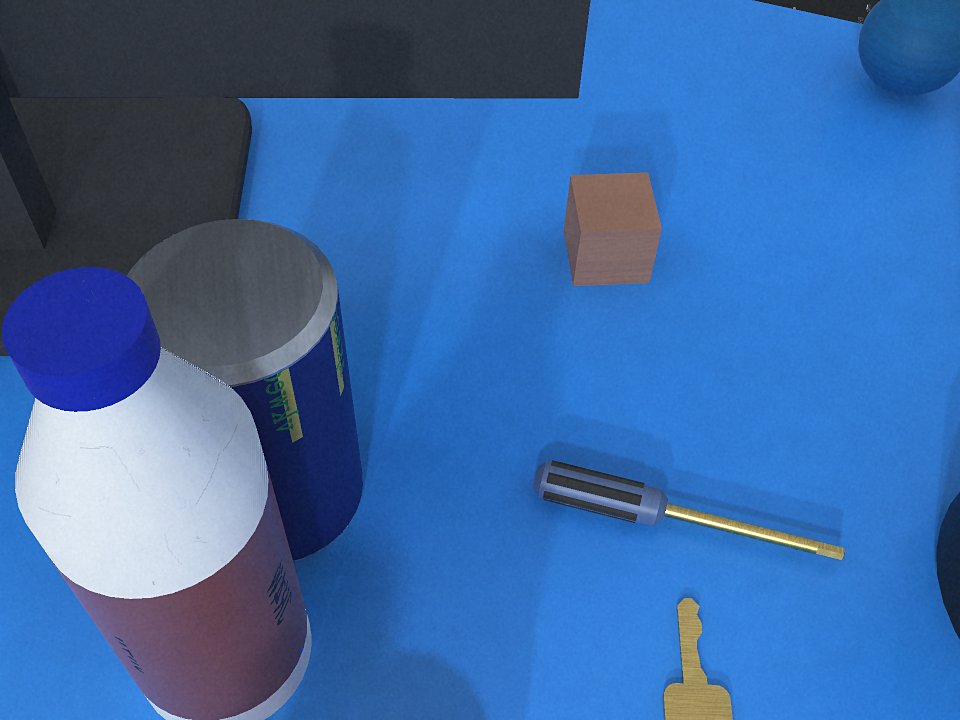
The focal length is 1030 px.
How far is the bottle @ [155, 502] from me, looking through this camera? Answer: 0.241 meters
How far from the screwdriver @ [649, 505] is the can @ [270, 354]? Answer: 0.166 meters
From the camera, how far is the screwdriver @ [649, 505]? Answer: 0.390 meters
From where this photo was taken, how far away is the block @ [611, 229]? Answer: 0.447 meters
For this image, is the can @ [270, 354] less than 0.13 meters away from the camera? Write 1 for yes and 0 for no. Answer: 0
I need the actual distance from the block @ [611, 229] to the bottle @ [155, 502], not the on-screen one. Answer: 0.261 meters
Is the spot at pixel [107, 168] farther from the camera than the spot at pixel [720, 650], or is it the other way around? Answer: the spot at pixel [107, 168]
Which of the spot at pixel [319, 389] or the spot at pixel [718, 480] is the shorter distance from the camera? Answer: the spot at pixel [319, 389]
